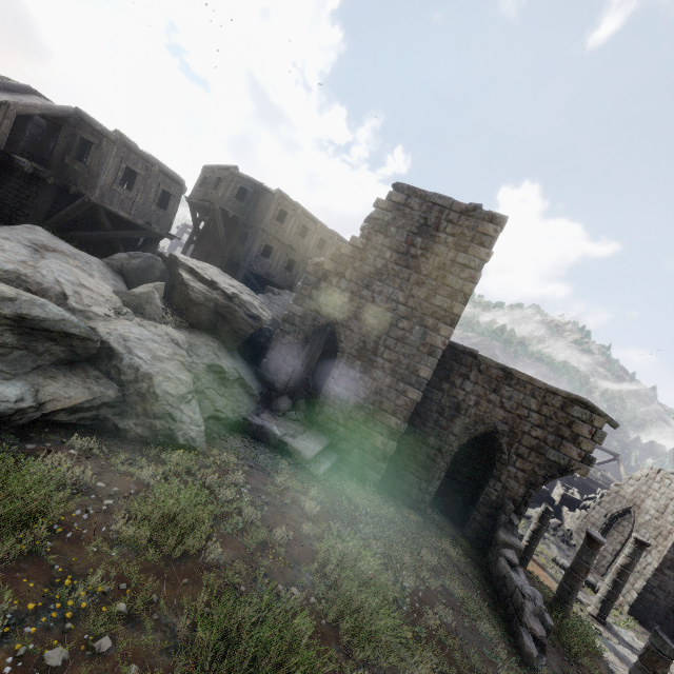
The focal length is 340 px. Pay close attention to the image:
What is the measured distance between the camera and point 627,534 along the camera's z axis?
1906 centimetres

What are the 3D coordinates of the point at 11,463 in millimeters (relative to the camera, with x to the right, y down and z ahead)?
(-4367, 1700, 4516)

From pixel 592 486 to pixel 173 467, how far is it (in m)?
37.5

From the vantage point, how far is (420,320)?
12023 millimetres

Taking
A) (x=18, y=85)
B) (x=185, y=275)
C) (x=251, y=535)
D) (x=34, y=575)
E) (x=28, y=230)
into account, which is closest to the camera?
(x=34, y=575)

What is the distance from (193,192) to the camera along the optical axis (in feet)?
85.0

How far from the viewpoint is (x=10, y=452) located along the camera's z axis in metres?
5.14

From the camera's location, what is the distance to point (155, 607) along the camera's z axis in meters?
4.09

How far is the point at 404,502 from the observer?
12.8 m

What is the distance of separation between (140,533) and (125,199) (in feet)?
52.6

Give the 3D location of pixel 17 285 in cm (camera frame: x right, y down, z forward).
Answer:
(-695, -111, 733)

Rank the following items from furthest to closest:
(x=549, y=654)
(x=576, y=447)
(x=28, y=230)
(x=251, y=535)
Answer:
(x=576, y=447)
(x=28, y=230)
(x=549, y=654)
(x=251, y=535)

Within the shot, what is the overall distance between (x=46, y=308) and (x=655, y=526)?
85.8 feet

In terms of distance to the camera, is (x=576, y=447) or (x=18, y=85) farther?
(x=18, y=85)

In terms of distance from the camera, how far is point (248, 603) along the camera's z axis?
4676mm

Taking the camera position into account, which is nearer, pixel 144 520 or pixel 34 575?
pixel 34 575

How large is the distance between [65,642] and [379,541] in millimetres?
6577

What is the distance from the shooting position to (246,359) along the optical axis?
1414cm

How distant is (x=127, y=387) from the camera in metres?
7.67

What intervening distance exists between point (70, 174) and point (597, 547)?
2488 centimetres

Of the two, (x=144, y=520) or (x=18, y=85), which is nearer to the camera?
(x=144, y=520)

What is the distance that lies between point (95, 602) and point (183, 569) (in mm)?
1289

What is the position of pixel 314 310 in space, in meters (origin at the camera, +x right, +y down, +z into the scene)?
(-0.88, -1.04, 13.09)
